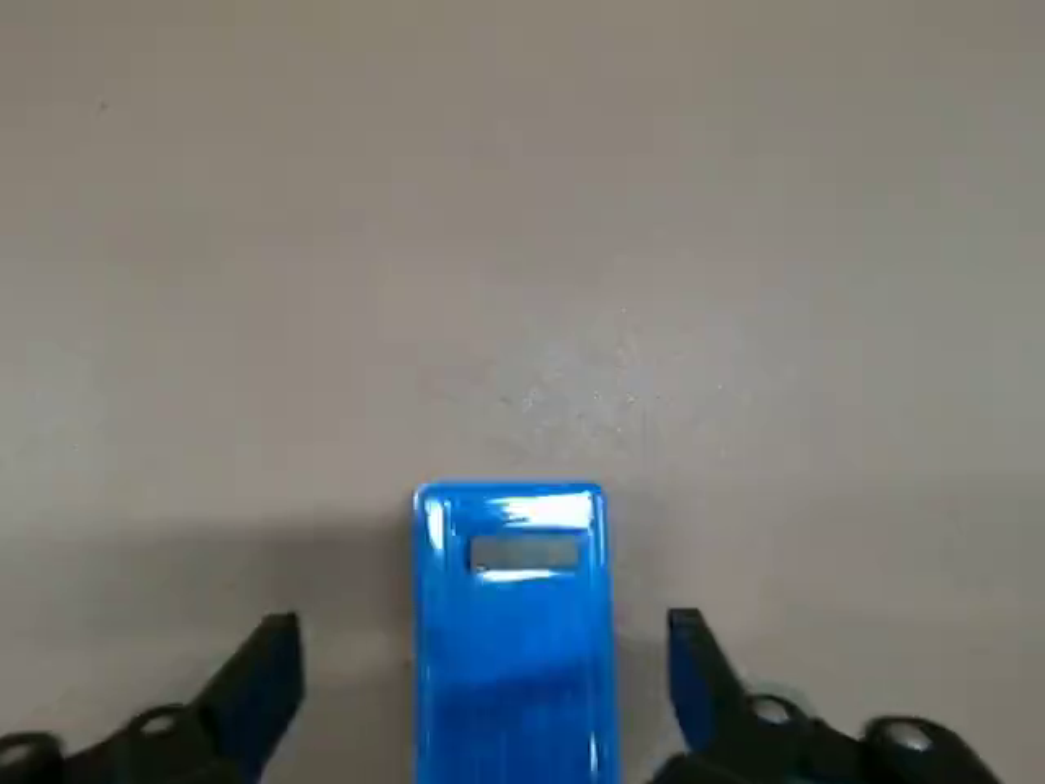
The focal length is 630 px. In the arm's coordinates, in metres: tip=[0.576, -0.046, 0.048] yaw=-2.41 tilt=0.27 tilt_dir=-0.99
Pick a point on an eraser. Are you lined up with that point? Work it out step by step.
Eraser: at (515, 619)
Spot straight below the gripper: (490, 611)
Offset right in the picture ≈ 0.006 m
Offset up in the picture ≈ -0.002 m
Picture right, in the arm's axes = (cos(yaw), sin(yaw)) = (cos(-2.41), sin(-2.41)) = (-0.744, -0.668)
Picture up, in the arm's axes = (-sin(yaw), cos(yaw)) = (0.668, -0.744)
Move = offset right × picture right + offset up × picture up = 0.006 × (-0.744, -0.668) + (-0.002) × (0.668, -0.744) = (-0.006, -0.003) m
Goal = tip + move = (0.576, -0.046) + (-0.006, -0.003) = (0.570, -0.049) m
Distance to move = √((-0.006)² + (-0.003)²) = 0.007 m
Lined up (within 0.02 m)? 0.007 < 0.02, so yes
